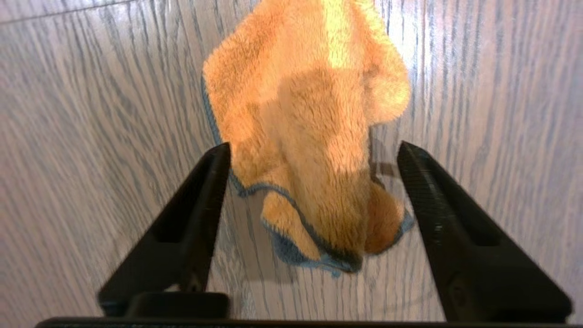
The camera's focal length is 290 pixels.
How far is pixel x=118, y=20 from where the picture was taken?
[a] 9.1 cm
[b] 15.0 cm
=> b
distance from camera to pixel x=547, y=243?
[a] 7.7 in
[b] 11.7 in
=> a
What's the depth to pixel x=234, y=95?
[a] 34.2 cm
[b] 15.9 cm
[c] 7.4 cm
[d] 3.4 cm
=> b
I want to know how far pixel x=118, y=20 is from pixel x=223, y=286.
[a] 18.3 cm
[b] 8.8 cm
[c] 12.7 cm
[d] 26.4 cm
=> a
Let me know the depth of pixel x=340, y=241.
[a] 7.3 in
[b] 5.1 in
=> b
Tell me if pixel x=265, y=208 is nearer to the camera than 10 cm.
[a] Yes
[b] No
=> b
